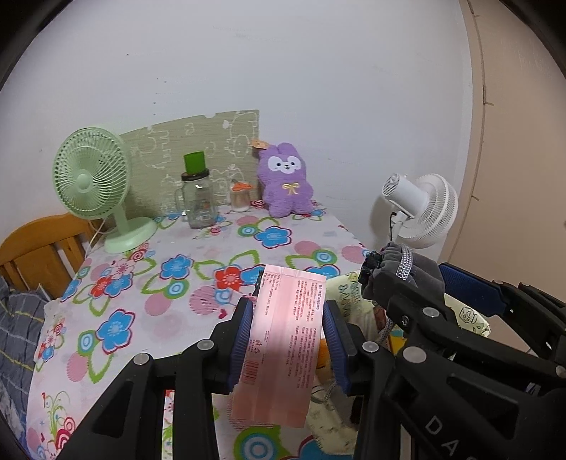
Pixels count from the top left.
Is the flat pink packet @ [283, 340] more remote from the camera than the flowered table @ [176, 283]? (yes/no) no
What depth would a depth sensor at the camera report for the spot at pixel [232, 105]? 21.2 inches from the camera.
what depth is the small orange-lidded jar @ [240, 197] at Looks like 23.3 inches.
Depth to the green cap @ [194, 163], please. Depth: 18.4 inches.
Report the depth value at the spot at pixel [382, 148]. The camera is 28.4 inches from the spot at pixel [382, 148].
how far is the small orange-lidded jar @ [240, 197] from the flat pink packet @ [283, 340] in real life Straight line: 20.6 inches.
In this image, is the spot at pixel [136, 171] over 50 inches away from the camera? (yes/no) no
